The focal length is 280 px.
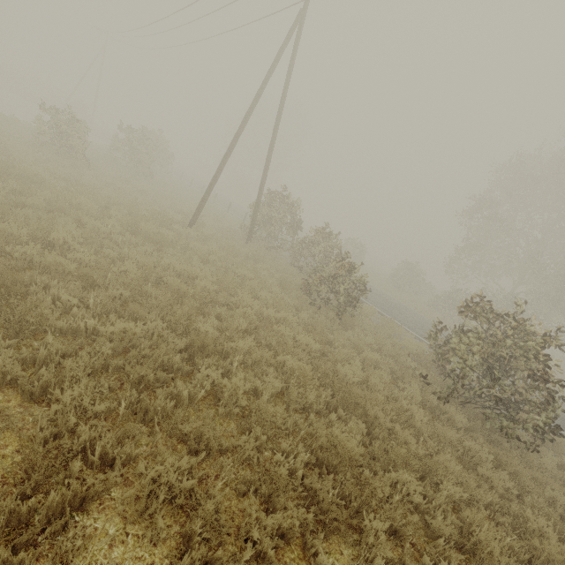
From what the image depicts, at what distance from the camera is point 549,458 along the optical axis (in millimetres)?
6922

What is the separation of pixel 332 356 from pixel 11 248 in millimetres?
7423

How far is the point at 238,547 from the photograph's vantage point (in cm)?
302

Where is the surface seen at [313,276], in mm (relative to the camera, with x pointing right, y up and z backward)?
(1167, 214, -10523)

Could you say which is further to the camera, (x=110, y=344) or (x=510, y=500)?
(x=510, y=500)

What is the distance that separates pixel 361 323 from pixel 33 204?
36.2ft

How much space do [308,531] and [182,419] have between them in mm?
2154

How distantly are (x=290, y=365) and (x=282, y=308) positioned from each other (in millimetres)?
2660

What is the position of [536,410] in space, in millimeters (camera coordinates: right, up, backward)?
(6082, -3057, -6770)

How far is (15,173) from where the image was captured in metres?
8.85

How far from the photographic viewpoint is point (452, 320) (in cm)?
2402

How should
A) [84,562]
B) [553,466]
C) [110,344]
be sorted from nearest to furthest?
[84,562], [110,344], [553,466]

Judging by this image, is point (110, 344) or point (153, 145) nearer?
point (110, 344)

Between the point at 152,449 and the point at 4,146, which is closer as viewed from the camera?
the point at 152,449

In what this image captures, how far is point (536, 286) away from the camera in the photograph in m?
21.5

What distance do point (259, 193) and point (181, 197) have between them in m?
6.46

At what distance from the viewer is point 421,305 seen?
23.7 meters

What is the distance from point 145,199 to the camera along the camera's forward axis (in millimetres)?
13508

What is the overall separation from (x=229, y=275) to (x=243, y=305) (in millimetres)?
1509

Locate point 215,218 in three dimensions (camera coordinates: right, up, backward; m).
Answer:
(-4.05, 3.89, -17.17)

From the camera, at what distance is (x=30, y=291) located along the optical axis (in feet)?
15.3

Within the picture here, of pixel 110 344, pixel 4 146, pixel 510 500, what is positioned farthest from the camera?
pixel 4 146

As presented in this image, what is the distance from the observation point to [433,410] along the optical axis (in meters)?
7.92
